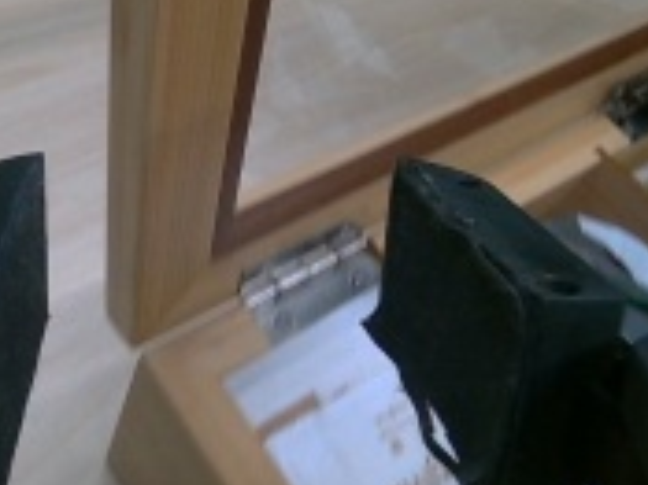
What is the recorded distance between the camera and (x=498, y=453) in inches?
3.26

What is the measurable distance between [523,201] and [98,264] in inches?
5.19

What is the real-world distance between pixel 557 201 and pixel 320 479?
109 mm

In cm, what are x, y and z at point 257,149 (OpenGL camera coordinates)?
(-1.5, 2.0, -17.3)

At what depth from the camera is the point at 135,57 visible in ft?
0.438

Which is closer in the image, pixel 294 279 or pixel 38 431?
pixel 294 279

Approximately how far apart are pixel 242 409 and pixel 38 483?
3.09 inches

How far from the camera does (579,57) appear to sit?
0.795 ft

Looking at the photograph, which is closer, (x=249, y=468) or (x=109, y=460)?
(x=249, y=468)

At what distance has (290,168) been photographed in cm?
18.1

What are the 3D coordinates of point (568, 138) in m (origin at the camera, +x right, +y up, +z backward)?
(0.068, 0.030, -0.248)

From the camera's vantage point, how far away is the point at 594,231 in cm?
21.6

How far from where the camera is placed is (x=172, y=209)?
0.511 feet

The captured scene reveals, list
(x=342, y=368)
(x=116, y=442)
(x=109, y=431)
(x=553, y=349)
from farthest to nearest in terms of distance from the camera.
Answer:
(x=109, y=431) → (x=116, y=442) → (x=342, y=368) → (x=553, y=349)

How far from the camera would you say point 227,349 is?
6.97 inches

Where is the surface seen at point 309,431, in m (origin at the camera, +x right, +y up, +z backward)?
(-0.004, -0.041, -0.182)

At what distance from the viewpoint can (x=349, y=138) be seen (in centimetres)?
19.2

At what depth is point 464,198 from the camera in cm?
9.7

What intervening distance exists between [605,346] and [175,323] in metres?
0.112

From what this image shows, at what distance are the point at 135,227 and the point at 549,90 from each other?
0.432 feet

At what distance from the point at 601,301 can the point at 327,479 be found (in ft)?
0.366

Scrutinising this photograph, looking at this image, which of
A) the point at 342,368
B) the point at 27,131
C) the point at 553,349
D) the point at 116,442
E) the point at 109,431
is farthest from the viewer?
the point at 27,131

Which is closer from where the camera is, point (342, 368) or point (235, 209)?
point (235, 209)
